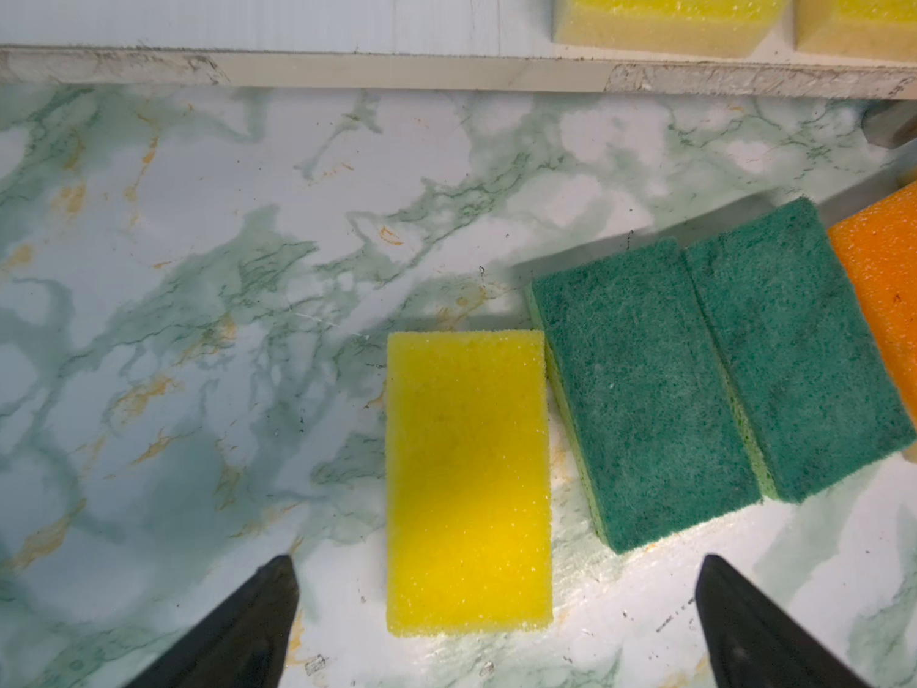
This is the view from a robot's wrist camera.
Prompt: Starting above the yellow sponge at (466, 381), does the gripper need to move right in the image to reach the green sponge at (825, 419)? Format: JSON
Response: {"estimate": "yes"}

Prompt: If I drag the green sponge at (825, 419) straight away from the yellow sponge at (466, 381), which way does it move in the image, right or left? Format: JSON
Response: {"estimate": "right"}

